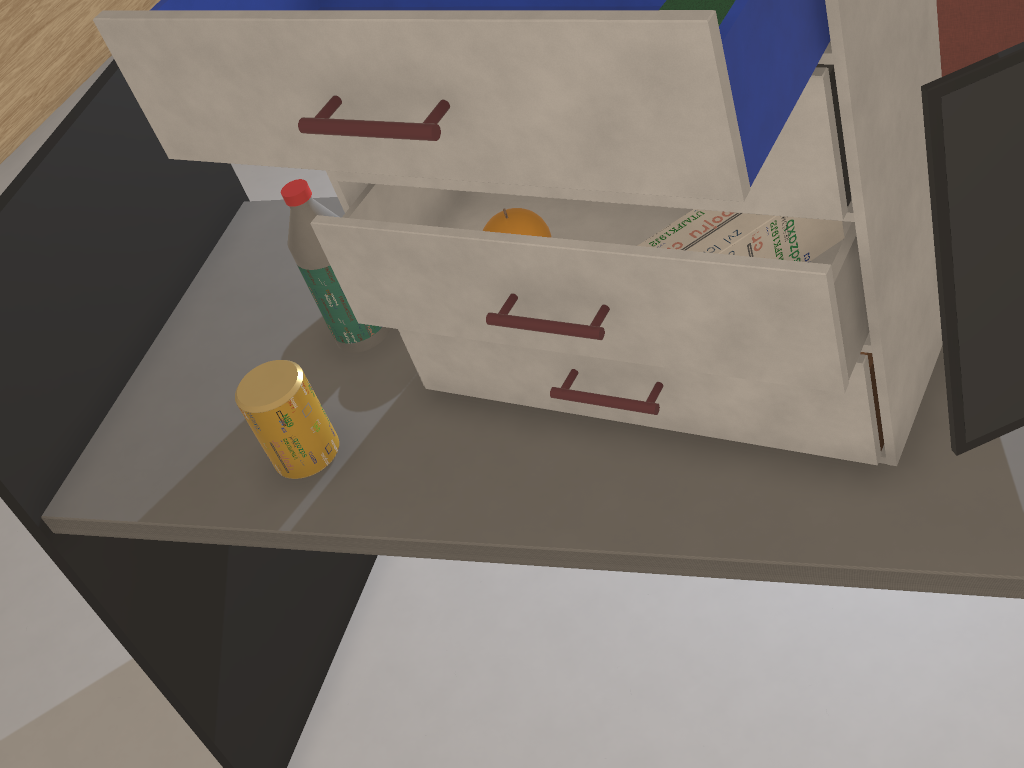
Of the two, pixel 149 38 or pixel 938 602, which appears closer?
pixel 149 38

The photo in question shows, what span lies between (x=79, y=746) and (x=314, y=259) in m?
1.054

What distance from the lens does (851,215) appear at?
1013 millimetres

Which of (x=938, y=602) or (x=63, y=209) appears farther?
(x=938, y=602)

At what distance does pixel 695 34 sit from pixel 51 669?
182.1cm

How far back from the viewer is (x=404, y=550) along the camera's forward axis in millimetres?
1315

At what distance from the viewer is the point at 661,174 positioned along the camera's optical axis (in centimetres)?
84.1

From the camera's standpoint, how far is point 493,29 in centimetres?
81.7

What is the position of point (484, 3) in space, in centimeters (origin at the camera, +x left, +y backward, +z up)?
(2.3, -109.8, 31.2)

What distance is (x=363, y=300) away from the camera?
4.205 ft

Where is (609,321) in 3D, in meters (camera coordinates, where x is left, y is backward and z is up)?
(-0.083, -1.139, 0.053)

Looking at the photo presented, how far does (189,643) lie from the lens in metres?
1.726

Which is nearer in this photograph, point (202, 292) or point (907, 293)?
point (907, 293)

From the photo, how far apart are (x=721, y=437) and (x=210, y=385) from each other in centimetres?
62.5

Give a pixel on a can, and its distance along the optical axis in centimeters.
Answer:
(287, 419), 134.3 centimeters

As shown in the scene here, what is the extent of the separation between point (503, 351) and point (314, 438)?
0.220 m

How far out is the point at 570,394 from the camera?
4.149 feet

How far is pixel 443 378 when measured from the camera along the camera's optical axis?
1.403 metres
